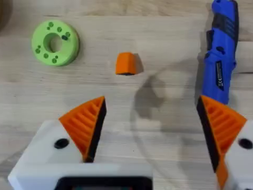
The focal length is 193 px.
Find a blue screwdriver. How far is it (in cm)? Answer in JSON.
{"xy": [223, 47], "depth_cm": 32.6}
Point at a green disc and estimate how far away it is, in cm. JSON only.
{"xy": [55, 42], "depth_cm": 38.4}
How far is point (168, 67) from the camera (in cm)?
37.3
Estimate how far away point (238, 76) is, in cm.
36.3
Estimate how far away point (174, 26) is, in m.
0.367
